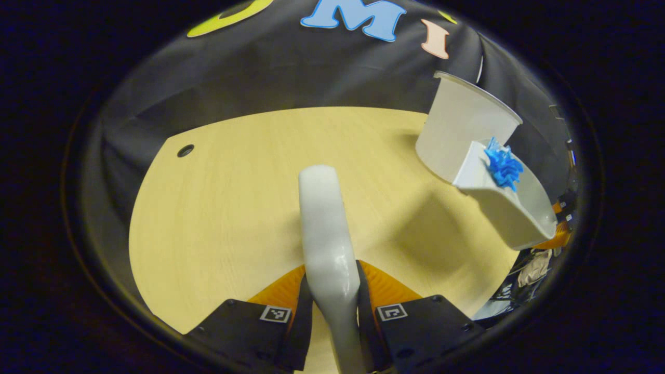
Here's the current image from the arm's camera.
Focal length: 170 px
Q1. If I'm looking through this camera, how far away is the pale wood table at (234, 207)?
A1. 26.1 cm.

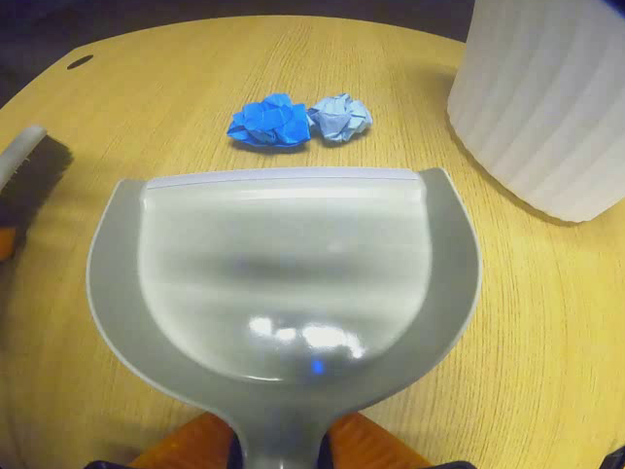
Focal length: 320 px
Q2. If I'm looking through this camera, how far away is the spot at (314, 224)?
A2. 17.4 cm.

